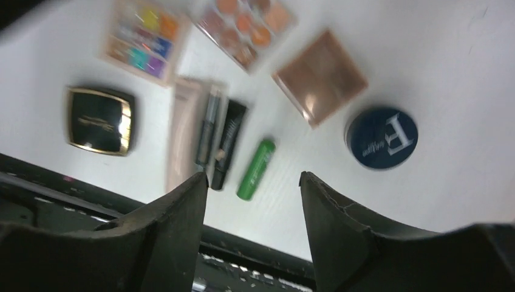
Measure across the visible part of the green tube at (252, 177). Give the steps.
Actual size ≈ 7.1 cm
Edges: (242, 199), (271, 140)
Size in the image = √((271 - 242)² + (199 - 140)²) = 66 px
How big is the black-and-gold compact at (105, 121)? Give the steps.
Actual size ≈ 6.5 cm
Edges: (68, 120), (133, 122)
Size in the image = √((133 - 68)² + (122 - 120)²) = 65 px
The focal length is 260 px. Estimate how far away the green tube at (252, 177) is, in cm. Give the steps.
Distance from the camera = focal length × actual size / size in the image = 260 × 7.1 / 66 = 28.0 cm
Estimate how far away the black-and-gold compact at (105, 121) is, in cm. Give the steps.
Distance from the camera = focal length × actual size / size in the image = 260 × 6.5 / 65 = 26.0 cm
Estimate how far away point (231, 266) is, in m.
0.34
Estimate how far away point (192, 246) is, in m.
0.11
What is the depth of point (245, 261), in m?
0.33
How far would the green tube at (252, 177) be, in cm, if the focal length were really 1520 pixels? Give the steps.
Distance from the camera = focal length × actual size / size in the image = 1520 × 7.1 / 66 = 163.5 cm
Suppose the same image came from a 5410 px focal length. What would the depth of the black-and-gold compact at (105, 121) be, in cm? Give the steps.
Distance from the camera = focal length × actual size / size in the image = 5410 × 6.5 / 65 = 541.0 cm
